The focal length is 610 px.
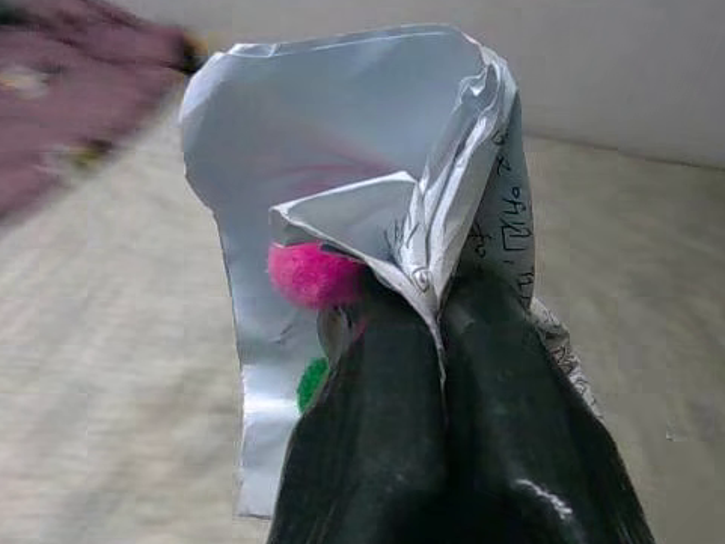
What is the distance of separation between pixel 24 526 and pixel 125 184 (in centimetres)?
56.0

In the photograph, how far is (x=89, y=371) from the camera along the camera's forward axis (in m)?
0.62

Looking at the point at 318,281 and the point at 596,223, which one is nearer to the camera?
the point at 318,281

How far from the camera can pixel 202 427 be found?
58.0 centimetres

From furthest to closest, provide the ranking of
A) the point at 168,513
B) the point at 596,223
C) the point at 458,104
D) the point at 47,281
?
the point at 596,223, the point at 47,281, the point at 168,513, the point at 458,104

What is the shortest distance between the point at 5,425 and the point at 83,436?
70mm

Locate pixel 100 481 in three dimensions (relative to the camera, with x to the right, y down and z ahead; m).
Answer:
(-0.221, 0.176, 0.522)

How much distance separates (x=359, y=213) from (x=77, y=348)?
2.059ft

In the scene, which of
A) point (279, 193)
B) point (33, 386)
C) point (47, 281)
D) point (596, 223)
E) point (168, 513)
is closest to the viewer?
point (279, 193)

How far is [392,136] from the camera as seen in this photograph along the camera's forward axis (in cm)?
9.9

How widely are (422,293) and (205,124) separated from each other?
1.95 inches

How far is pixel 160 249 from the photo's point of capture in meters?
0.81

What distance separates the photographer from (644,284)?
88.1 cm

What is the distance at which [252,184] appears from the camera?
11.0cm

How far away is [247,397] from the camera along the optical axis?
123mm

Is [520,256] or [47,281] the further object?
[47,281]

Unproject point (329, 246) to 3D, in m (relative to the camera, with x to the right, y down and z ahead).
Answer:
(-0.005, -0.004, 0.096)

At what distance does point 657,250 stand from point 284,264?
0.98m

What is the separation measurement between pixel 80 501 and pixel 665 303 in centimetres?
74.8

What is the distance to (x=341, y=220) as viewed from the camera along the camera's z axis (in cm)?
9.7

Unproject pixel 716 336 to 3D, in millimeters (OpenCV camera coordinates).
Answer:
(468, 86, 802)

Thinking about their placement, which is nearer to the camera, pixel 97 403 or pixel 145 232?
pixel 97 403

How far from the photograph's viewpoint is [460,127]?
3.58 inches
